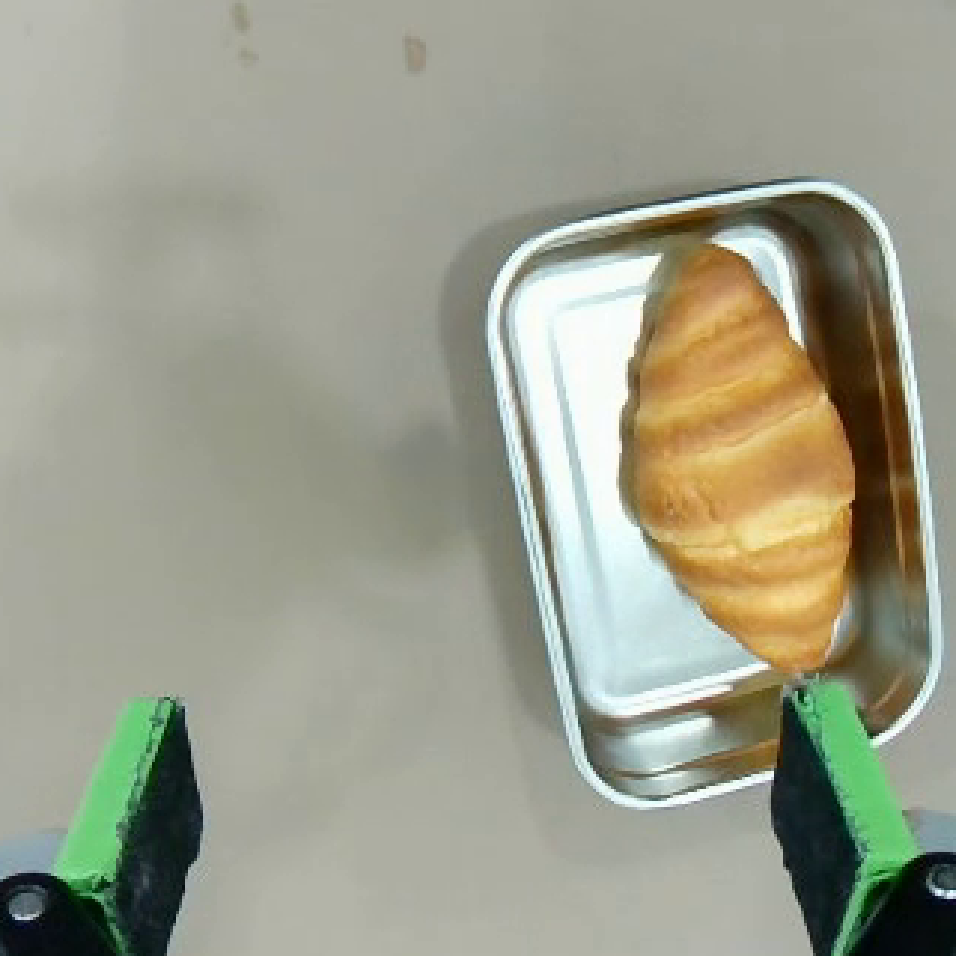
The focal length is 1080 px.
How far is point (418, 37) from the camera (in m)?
0.34
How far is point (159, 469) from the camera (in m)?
0.35
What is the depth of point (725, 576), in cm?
33.1
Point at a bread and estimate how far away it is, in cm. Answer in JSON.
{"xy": [737, 451], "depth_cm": 32.0}
